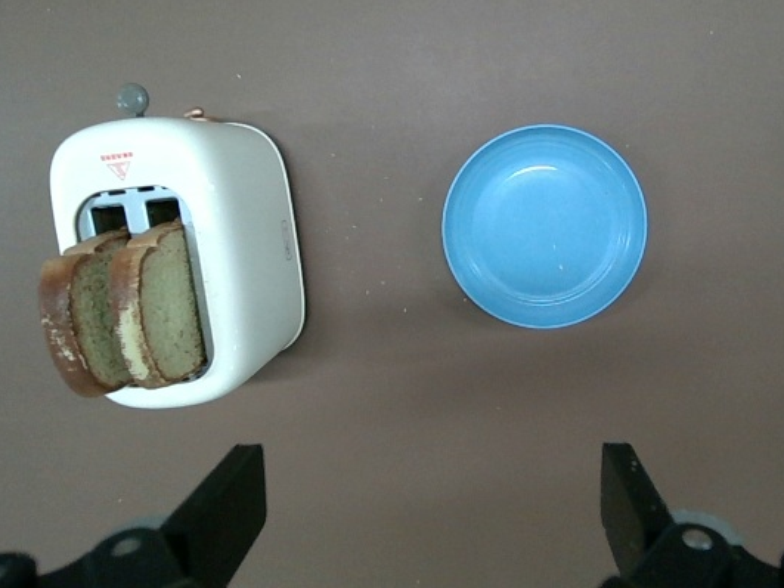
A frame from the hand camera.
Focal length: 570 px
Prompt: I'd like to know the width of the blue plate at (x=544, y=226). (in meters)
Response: 0.198 m

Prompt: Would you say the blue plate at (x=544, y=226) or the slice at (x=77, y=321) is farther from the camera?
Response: The blue plate

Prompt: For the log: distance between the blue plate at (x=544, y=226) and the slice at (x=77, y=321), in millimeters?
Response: 391 mm

